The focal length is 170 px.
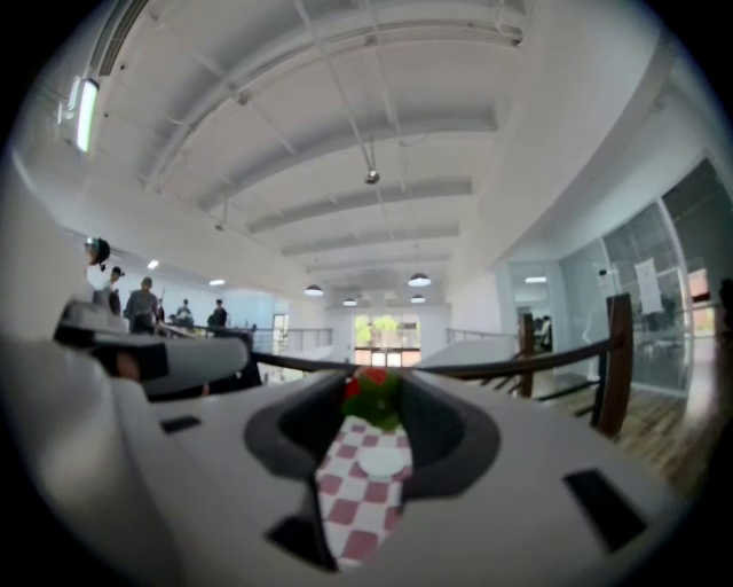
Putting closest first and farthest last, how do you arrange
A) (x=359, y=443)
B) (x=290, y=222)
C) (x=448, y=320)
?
(x=359, y=443) < (x=290, y=222) < (x=448, y=320)

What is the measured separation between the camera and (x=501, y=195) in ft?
6.428

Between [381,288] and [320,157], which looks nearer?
[320,157]

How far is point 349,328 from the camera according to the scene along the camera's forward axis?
265.01 inches

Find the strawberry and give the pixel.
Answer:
[369, 391]

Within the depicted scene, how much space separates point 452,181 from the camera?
2.860 metres

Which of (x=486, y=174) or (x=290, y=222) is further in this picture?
(x=290, y=222)

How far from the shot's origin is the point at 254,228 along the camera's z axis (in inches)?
167.69

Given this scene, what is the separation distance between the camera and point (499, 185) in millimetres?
1914

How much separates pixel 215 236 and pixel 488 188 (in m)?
6.144

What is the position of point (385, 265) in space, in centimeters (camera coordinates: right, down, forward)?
(55.9, -92.8, 615.8)

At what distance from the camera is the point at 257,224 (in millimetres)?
4219

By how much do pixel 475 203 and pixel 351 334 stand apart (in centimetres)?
587.2

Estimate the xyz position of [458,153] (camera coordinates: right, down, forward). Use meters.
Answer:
(1.433, -2.231, 2.168)

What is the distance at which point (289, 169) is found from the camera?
2264 mm

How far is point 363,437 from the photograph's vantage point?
62.1 cm

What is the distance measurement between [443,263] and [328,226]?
4.057 meters

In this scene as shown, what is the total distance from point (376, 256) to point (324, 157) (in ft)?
13.327
